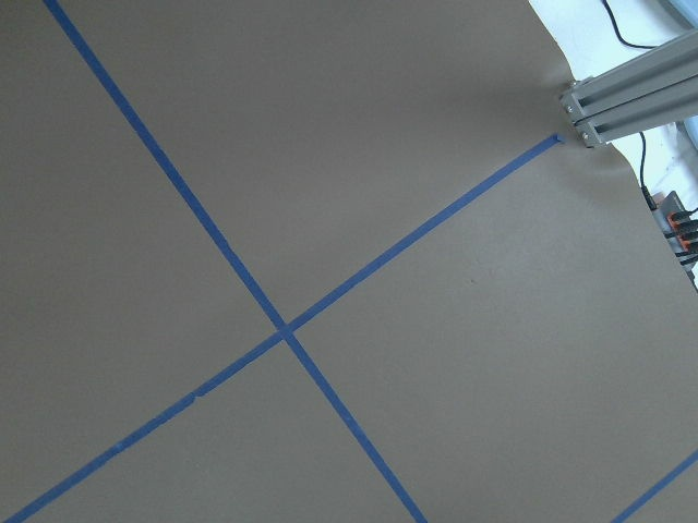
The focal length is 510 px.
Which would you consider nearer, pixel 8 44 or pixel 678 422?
pixel 8 44

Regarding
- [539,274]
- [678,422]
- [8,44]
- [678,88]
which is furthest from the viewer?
[678,422]

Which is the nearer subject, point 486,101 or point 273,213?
point 273,213

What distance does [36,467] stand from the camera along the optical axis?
0.456 m

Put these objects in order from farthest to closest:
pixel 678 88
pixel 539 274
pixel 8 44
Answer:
pixel 539 274, pixel 8 44, pixel 678 88

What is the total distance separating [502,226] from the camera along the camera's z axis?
20.85 inches

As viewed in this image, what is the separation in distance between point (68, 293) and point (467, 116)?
419mm

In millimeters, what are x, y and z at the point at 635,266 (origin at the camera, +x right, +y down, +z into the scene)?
(315, 2, 558)

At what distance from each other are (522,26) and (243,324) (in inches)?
16.37

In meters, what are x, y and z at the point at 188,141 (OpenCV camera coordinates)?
(-0.150, -0.115, 0.472)

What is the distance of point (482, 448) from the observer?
0.534 m

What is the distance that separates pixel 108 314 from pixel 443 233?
1.083ft

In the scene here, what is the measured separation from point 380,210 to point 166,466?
0.319m

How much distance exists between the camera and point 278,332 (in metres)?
0.492

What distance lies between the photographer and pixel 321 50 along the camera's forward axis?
0.491 meters

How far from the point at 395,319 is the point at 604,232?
0.822 feet

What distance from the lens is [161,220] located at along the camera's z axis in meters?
0.470

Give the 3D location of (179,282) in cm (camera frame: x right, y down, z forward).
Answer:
(-15.9, 1.7, 47.4)

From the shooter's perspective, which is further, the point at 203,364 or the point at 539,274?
the point at 539,274

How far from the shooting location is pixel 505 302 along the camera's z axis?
0.533m

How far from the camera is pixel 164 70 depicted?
46.6cm

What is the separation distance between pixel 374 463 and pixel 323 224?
0.247 m

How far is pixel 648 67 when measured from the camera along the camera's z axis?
1.367 ft
